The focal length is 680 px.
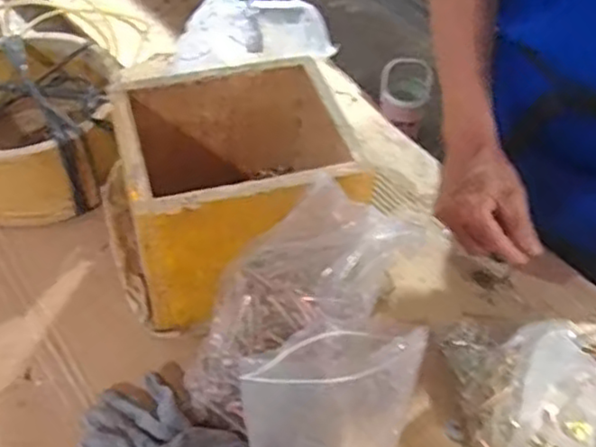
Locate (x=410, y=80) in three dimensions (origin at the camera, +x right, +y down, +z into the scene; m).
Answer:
(0.349, -0.442, 2.102)

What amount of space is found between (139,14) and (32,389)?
207.8 centimetres

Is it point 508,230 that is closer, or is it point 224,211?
point 224,211

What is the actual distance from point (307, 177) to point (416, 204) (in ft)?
0.92

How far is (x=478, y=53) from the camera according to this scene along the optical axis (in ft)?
2.27

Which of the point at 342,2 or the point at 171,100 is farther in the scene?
the point at 342,2

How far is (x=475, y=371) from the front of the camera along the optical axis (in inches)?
25.16

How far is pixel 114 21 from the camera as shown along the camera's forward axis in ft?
7.96

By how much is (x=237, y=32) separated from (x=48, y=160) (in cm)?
27.0

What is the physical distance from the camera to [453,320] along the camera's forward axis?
71.4 cm

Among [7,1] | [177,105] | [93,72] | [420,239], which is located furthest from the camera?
[7,1]

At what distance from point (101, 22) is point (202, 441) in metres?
2.17

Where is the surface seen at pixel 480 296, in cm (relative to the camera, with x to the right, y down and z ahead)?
(19.8, 8.0, 73.8)

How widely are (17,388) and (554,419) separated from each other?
0.49 meters

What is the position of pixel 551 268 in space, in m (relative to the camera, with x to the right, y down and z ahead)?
(0.280, 0.049, 0.753)

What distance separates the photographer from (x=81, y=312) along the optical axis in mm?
685

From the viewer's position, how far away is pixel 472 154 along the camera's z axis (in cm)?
68.2

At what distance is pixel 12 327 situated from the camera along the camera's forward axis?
0.68m

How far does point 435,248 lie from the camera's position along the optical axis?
0.77 m

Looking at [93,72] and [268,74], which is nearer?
[268,74]

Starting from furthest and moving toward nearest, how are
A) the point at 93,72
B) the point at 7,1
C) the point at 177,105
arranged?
the point at 7,1
the point at 93,72
the point at 177,105

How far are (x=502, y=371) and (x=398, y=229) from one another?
166 millimetres

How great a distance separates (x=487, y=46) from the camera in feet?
2.32
